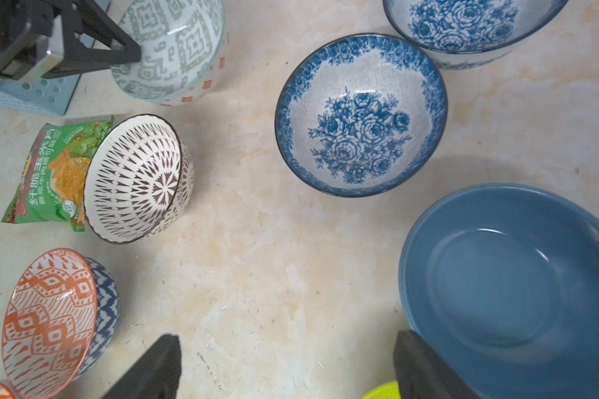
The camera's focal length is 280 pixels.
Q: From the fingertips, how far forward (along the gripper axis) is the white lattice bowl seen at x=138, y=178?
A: Approx. 7.1 in.
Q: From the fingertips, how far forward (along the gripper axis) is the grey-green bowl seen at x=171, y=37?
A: Approx. 9.9 in.
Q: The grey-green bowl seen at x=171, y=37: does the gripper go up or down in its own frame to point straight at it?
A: It's up in the gripper's frame.
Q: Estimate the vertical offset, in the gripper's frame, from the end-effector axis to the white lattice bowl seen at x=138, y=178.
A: Move the gripper 1.5 in down.
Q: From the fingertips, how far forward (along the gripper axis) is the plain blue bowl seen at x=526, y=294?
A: Approx. 2.7 in.
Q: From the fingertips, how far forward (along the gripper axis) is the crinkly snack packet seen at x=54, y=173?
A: Approx. 8.2 in.
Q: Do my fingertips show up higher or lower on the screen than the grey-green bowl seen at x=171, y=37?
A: In the frame, the fingertips appear lower than the grey-green bowl seen at x=171, y=37.
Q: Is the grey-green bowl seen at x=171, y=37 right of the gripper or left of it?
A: Pretty sure it's left.
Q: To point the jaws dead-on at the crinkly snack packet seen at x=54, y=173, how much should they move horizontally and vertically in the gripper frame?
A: You'd move 10.0 in left and 1.9 in down.
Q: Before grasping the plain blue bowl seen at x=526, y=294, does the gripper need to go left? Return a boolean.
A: False
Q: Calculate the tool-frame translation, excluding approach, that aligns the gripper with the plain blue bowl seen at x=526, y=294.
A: It's 6.1 in right and 2.2 in down in the gripper's frame.
